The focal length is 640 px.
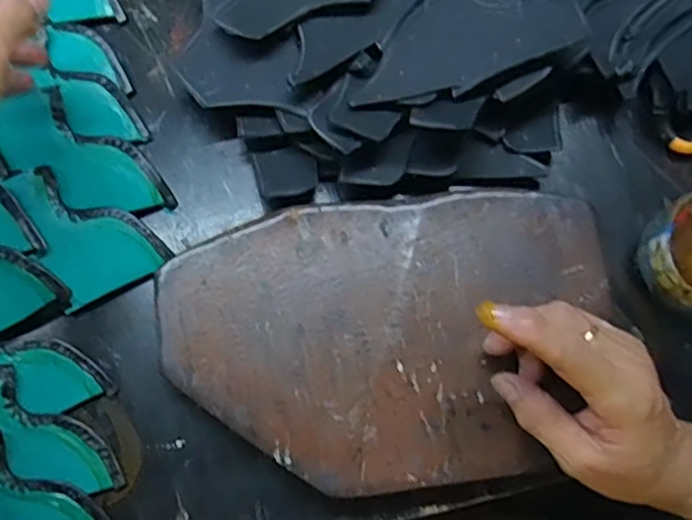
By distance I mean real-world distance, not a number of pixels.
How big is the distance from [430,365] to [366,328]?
0.044 m

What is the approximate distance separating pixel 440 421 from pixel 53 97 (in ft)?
1.033

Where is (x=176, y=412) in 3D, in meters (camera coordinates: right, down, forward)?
(-0.105, 0.094, 0.383)

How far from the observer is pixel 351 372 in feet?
1.231

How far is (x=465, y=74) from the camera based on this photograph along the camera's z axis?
40.8 centimetres

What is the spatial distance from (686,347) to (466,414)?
0.152 meters

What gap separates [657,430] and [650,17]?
0.267 meters

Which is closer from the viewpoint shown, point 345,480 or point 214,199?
point 345,480

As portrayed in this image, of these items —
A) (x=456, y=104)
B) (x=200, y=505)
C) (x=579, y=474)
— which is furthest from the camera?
(x=456, y=104)

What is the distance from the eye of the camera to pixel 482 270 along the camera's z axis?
39.4 cm

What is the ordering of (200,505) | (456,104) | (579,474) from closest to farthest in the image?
(579,474), (200,505), (456,104)

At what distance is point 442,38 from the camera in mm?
418

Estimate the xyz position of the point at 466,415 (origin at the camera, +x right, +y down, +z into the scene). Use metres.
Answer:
(0.070, 0.092, 0.371)

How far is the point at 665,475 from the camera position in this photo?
33.1cm

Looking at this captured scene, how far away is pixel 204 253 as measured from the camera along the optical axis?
39.0 cm

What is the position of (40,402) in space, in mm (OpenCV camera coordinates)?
(-185, 86, 370)

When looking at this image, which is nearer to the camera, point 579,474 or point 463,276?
point 579,474

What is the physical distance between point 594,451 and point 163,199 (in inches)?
11.67

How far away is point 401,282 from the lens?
0.391 meters

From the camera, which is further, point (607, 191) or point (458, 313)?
point (607, 191)

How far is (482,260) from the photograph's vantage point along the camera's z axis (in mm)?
396

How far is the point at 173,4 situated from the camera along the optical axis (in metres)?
0.463

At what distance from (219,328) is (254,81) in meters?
0.159
